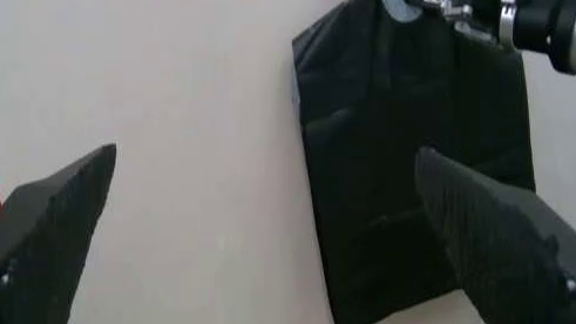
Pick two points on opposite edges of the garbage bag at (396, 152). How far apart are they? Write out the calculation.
Actual span: about 31.4 cm
Edge pixels: (308, 166), (528, 133)
Span in the image = sqrt((528 - 308)^2 + (166 - 133)^2) = 222 px
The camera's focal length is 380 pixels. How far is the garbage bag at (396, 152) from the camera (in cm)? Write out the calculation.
Distance from the camera = focal length * actual span / span in the image = 380 * 31.4 / 222 = 53.7 cm
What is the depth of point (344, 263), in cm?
53.5
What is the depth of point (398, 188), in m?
0.528
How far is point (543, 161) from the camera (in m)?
0.583
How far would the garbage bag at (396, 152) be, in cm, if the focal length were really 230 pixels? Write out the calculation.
Distance from the camera = focal length * actual span / span in the image = 230 * 31.4 / 222 = 32.5 cm
